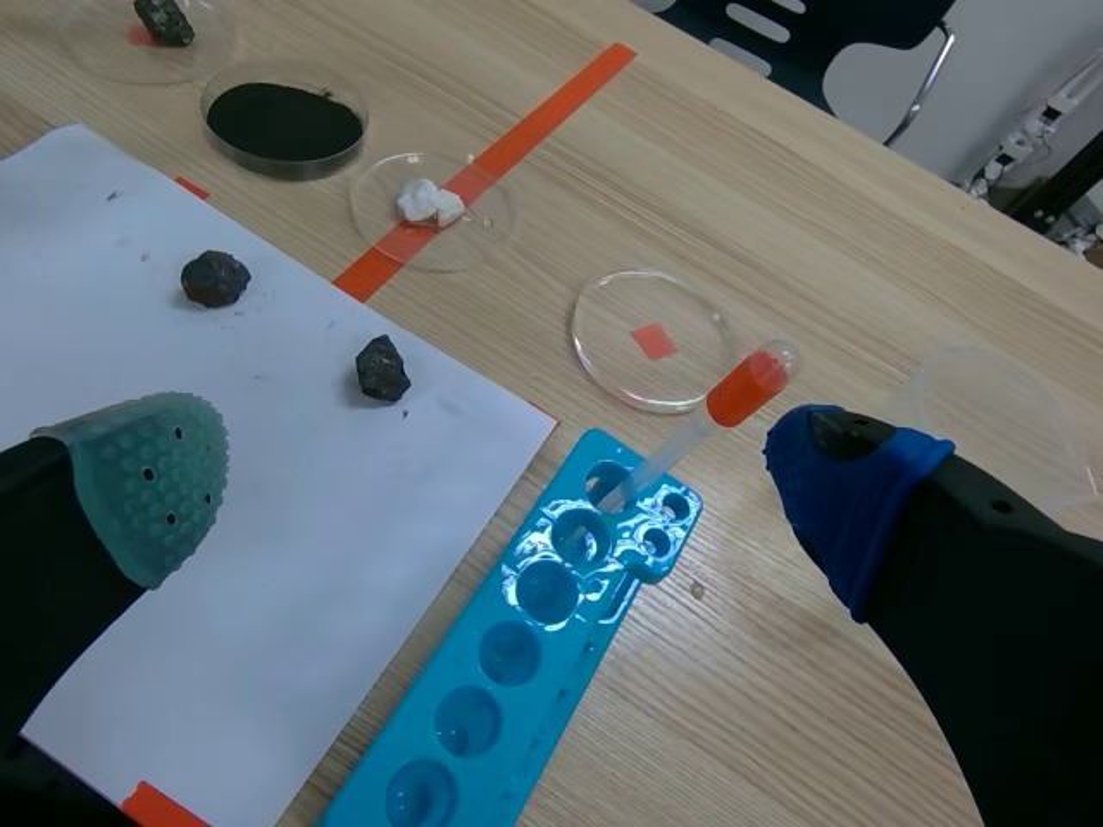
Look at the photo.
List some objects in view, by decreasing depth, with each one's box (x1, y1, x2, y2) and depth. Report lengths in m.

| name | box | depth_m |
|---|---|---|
| clear petri dish | [882, 346, 1096, 515] | 0.413 |
| clear petri dish | [350, 152, 517, 272] | 0.387 |
| clear petri dish | [59, 0, 236, 84] | 0.386 |
| black powder | [207, 83, 365, 162] | 0.379 |
| clear petri dish | [570, 269, 739, 414] | 0.372 |
| white chunk | [436, 190, 465, 229] | 0.371 |
| clear petri dish | [200, 59, 369, 181] | 0.370 |
| white chunk | [396, 179, 439, 226] | 0.364 |
| black rock | [181, 252, 252, 308] | 0.303 |
| black rock | [355, 334, 412, 403] | 0.302 |
| white paper sheet | [0, 127, 553, 827] | 0.296 |
| blue test tube rack | [321, 431, 703, 827] | 0.191 |
| plastic pipette | [598, 339, 801, 512] | 0.166 |

